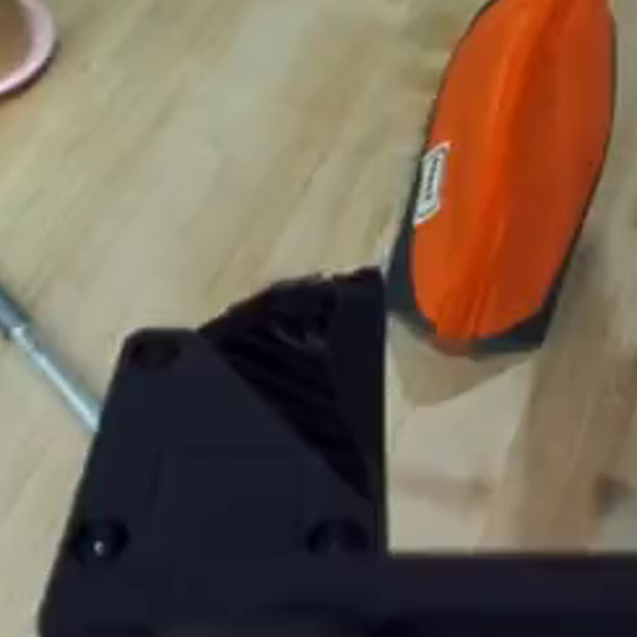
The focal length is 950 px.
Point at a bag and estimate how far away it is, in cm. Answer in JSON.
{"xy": [513, 136], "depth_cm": 38.2}
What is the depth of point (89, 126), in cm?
49.7
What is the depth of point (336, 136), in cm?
49.7
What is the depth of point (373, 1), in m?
0.552
